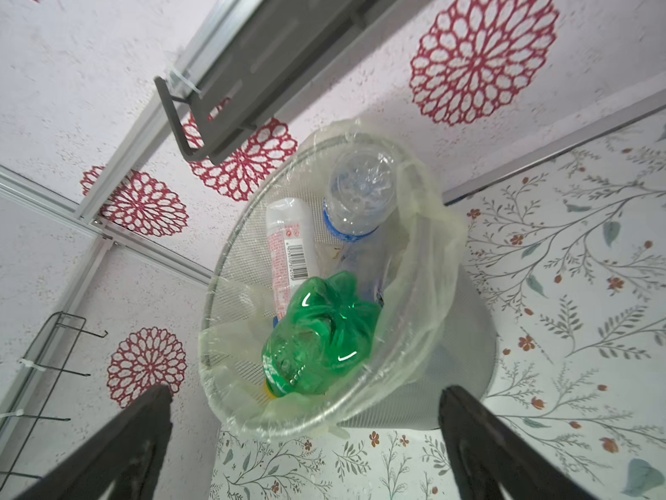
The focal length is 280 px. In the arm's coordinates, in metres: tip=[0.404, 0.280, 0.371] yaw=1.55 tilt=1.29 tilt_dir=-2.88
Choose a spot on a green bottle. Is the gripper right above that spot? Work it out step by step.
Green bottle: at (320, 341)
Going straight down, the gripper lands at: (549, 472)
Offset right in the image ≈ -0.055 m
Offset up in the image ≈ 0.056 m
Image right, in the arm's axes = (cos(yaw), sin(yaw)) = (cos(1.55), sin(1.55)) = (0.021, 1.000)
Image up, in the arm's axes = (-sin(yaw), cos(yaw)) = (-1.000, 0.021)
Move = offset right × image right + offset up × image up = -0.055 × (0.021, 1.000) + 0.056 × (-1.000, 0.021) = (-0.057, -0.054) m
New position = tip + move = (0.404, 0.280) + (-0.057, -0.054) = (0.347, 0.226) m
Distance to move = √((-0.057)² + (-0.054)²) = 0.079 m
Lined up (within 0.02 m)? 0.079 ≥ 0.02, so no
